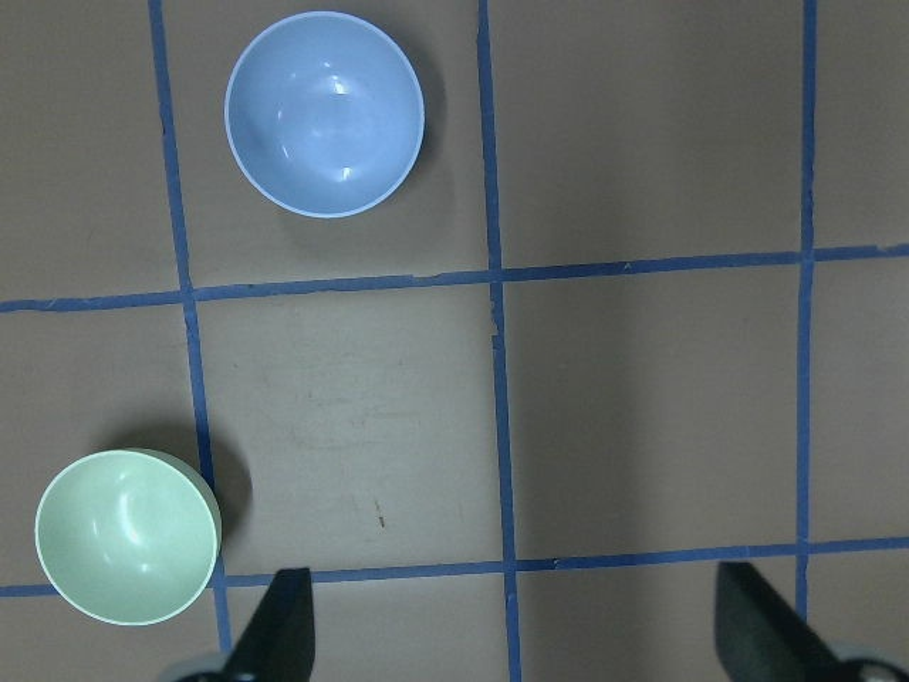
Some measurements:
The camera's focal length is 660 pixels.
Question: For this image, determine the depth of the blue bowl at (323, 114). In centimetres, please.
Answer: 48.6 cm.

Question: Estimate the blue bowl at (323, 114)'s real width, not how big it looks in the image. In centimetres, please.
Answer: Something like 13.3 cm.

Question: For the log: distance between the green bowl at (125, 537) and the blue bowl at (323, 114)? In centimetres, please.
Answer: My estimate is 37.0 cm.

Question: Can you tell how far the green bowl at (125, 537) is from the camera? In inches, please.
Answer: Looks like 20.9 in.

